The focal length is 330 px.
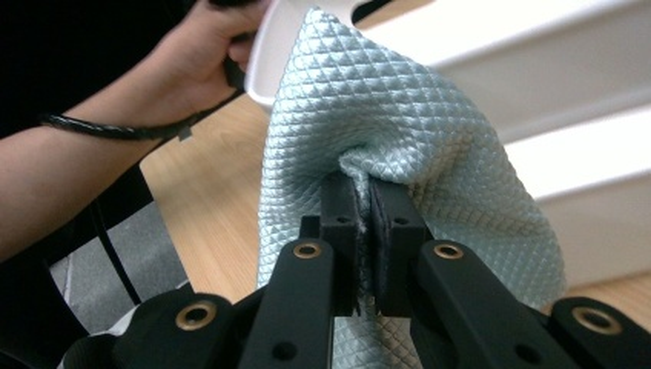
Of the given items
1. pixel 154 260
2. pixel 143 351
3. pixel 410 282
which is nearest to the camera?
pixel 143 351

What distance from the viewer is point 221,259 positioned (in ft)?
0.93

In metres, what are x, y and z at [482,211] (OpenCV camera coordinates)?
(0.050, 0.009, 0.105)

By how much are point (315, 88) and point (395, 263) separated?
4.7cm

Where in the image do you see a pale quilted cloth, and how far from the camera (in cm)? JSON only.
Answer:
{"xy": [399, 139], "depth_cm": 9.2}

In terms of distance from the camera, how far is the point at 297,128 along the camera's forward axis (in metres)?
0.09

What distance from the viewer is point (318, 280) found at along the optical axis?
0.207 feet

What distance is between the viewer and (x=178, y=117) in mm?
307

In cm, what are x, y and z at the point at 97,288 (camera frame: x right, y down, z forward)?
(-91.7, 42.0, 133.4)

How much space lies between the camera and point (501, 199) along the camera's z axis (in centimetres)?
10.2

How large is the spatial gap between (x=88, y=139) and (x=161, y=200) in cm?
12.3

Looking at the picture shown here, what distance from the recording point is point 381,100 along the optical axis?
87 mm

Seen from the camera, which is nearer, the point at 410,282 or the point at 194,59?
the point at 410,282

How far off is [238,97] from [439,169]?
1.697 ft

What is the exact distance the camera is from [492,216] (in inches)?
4.20

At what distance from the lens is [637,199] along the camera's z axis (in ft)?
0.46

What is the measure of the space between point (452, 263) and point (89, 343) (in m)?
0.38

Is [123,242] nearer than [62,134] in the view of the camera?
No
